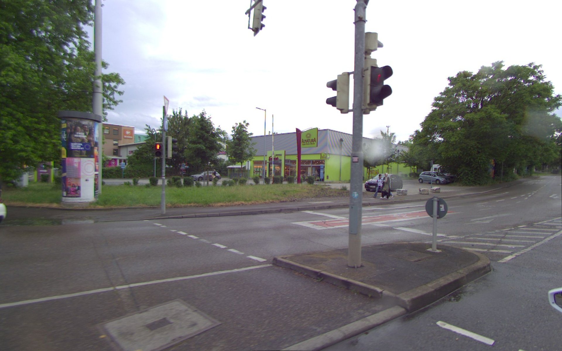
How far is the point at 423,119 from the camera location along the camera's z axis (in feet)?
117

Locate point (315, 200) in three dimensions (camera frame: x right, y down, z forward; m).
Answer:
(1.81, 1.23, 16.34)

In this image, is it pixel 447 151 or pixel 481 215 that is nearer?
pixel 481 215

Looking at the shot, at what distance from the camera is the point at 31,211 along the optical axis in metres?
11.6

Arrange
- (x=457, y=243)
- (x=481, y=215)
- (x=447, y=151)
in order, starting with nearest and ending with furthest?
1. (x=457, y=243)
2. (x=481, y=215)
3. (x=447, y=151)

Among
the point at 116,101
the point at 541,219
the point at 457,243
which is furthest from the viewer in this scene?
the point at 116,101

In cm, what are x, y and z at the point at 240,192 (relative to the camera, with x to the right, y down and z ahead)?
(-240, 82, 1622)

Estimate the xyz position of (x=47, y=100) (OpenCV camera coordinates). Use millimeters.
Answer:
(-12917, -4049, 15800)

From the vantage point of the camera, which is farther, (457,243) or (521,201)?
(521,201)

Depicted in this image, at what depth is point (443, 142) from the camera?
108 ft

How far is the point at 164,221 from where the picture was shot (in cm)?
980

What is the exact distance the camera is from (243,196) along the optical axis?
15.6 meters

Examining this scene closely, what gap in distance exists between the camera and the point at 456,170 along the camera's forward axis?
36.1 m

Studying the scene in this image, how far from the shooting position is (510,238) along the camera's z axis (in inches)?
297

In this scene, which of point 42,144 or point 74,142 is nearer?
point 74,142

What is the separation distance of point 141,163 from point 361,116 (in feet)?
174

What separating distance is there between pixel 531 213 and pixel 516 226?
4.01 metres

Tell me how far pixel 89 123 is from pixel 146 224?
6902 millimetres

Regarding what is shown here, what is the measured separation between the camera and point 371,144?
134 feet

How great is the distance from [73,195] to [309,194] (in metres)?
12.3

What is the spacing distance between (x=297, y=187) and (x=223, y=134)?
39.9ft

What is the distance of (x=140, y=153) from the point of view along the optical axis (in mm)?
50764

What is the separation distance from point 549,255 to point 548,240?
73.5 inches
